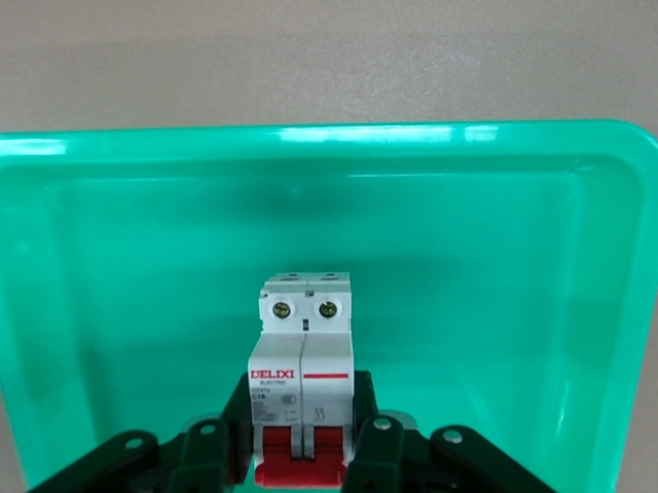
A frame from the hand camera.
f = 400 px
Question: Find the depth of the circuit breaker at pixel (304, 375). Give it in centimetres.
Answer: 13.5 centimetres

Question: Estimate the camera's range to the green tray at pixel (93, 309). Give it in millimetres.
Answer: 229 millimetres

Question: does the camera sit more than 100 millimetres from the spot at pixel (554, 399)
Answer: yes

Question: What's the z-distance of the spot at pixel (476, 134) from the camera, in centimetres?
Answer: 16.0 centimetres

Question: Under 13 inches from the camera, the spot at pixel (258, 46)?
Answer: yes

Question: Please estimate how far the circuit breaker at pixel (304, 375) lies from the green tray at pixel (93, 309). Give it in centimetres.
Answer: 16.0 centimetres

